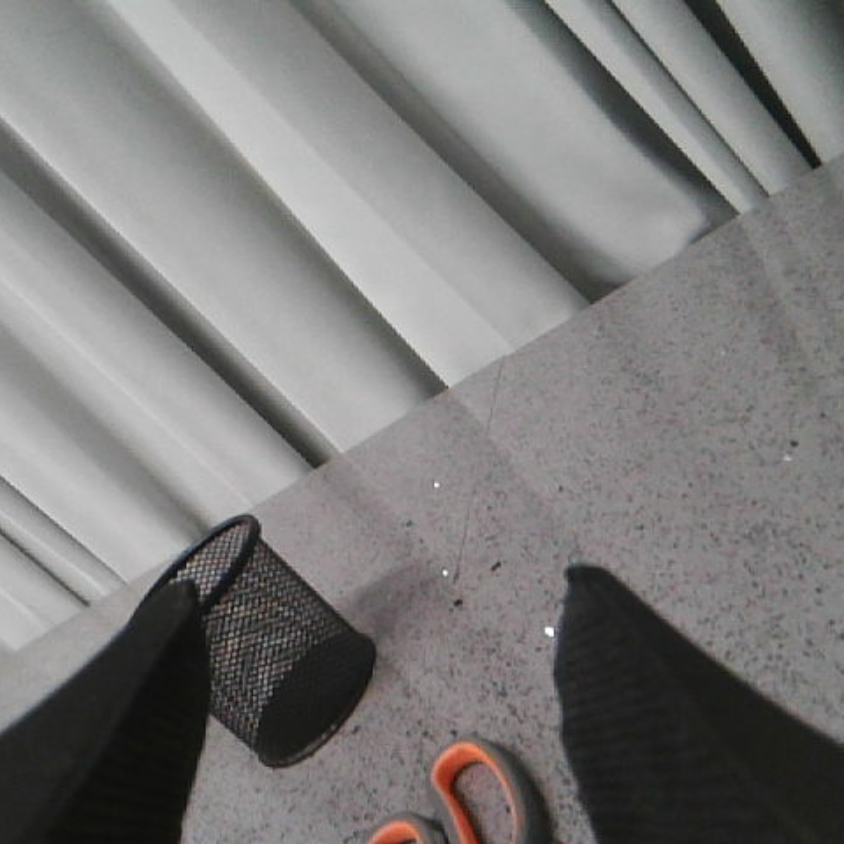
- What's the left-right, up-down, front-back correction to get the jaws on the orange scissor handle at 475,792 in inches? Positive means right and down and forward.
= [1.4, 7.2, 6.1]
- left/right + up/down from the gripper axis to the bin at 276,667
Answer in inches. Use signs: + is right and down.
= [-1.9, 7.4]
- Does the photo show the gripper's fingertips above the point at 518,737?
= yes
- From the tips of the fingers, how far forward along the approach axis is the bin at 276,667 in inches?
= 9.4
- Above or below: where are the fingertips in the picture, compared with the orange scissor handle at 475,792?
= above
